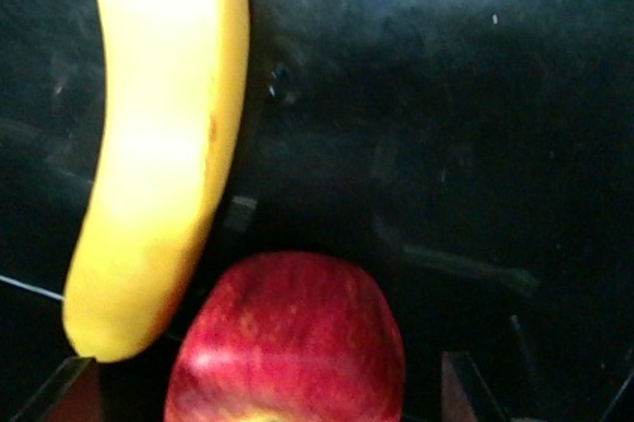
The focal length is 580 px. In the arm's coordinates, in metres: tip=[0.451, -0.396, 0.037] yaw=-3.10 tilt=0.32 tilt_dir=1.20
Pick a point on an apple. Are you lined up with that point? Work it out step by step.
Apple: at (284, 374)
Going straight down, the gripper lands at: (274, 367)
Offset right in the image ~ 0.007 m
Offset up in the image ~ 0.015 m
Image right, in the arm's axes = (cos(yaw), sin(yaw)) = (cos(-3.10), sin(-3.10)) = (-0.999, -0.042)
Image up, in the arm's axes = (-sin(yaw), cos(yaw)) = (0.042, -0.999)
Move = offset right * image right + offset up * image up = 0.007 * (-0.999, -0.042) + 0.015 * (0.042, -0.999) = (-0.006, -0.015) m
Target = tip + move = (0.451, -0.396) + (-0.006, -0.015) = (0.445, -0.411) m
Length of the move = sqrt((-0.006)**2 + (-0.015)**2) = 0.016 m
Lined up (within 0.02 m)? 0.016 < 0.02, so yes
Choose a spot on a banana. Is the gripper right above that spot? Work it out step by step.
Banana: at (166, 81)
Going straight down, the gripper lands at: (274, 367)
Offset right in the image ~ -0.025 m
Offset up in the image ~ 0.081 m
Image right, in the arm's axes = (cos(yaw), sin(yaw)) = (cos(-3.10), sin(-3.10)) = (-0.999, -0.042)
Image up, in the arm's axes = (-sin(yaw), cos(yaw)) = (0.042, -0.999)
Move = offset right * image right + offset up * image up = -0.025 * (-0.999, -0.042) + 0.081 * (0.042, -0.999) = (0.028, -0.080) m
Target = tip + move = (0.451, -0.396) + (0.028, -0.080) = (0.479, -0.476) m
Length of the move = sqrt(0.028**2 + (-0.080)**2) = 0.085 m
Lined up (within 0.02 m)? 0.085 >= 0.02, so no
